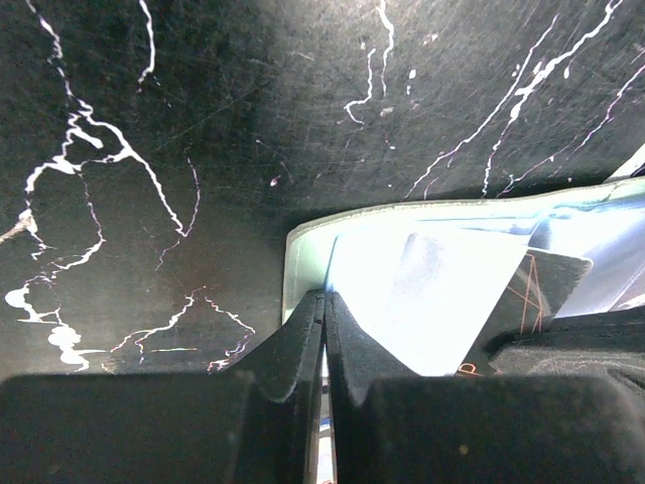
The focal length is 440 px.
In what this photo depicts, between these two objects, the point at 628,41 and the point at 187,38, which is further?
the point at 628,41

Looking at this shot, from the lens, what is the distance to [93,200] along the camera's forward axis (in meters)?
0.090

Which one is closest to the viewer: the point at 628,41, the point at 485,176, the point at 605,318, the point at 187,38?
the point at 187,38

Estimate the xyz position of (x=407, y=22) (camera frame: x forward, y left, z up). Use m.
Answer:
(0.075, -0.015, 0.038)

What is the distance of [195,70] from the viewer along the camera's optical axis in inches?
2.85

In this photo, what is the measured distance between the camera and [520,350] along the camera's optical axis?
0.145m

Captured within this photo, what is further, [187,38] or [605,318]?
[605,318]

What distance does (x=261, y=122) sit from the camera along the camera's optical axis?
8.5 cm

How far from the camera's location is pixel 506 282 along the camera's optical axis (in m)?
0.150

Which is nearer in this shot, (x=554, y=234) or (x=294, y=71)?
(x=294, y=71)

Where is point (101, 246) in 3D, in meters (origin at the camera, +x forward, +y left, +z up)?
(0.103, 0.052, -0.001)

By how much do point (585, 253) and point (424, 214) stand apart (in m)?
0.077

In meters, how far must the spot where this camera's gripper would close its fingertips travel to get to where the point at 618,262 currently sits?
0.120

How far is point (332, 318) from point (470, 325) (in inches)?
2.86

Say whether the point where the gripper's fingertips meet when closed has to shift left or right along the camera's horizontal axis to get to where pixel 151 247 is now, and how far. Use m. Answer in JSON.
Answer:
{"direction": "left", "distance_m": 0.042}

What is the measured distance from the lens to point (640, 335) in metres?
0.130

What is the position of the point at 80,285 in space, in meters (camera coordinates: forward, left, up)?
(0.114, 0.063, -0.011)

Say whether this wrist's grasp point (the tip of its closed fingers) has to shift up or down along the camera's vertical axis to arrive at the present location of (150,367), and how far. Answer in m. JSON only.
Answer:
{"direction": "down", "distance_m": 0.029}

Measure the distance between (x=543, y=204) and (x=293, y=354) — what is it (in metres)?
0.090

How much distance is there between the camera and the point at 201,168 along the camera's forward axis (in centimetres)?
9.1

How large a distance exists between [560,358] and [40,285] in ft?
0.502

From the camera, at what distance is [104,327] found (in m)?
0.134

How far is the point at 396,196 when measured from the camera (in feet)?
0.378

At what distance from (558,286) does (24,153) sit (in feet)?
0.493

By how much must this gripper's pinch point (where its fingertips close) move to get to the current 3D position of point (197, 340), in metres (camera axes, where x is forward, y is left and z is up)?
(0.008, 0.045, -0.016)

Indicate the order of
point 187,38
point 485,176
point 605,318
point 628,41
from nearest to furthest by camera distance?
1. point 187,38
2. point 628,41
3. point 485,176
4. point 605,318

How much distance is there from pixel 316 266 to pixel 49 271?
0.225ft
